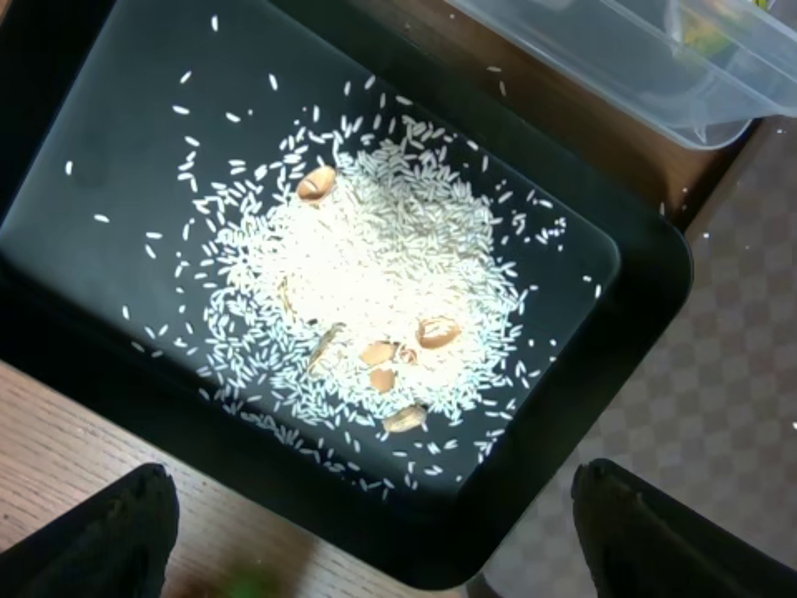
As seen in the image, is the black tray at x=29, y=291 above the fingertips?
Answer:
yes
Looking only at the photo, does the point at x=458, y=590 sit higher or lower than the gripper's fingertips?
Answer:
lower
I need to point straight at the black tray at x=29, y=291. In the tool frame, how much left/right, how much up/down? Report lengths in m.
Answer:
0.156 m to the left; 0.032 m down
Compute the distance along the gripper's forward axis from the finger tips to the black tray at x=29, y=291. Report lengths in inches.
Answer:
~5.9 in
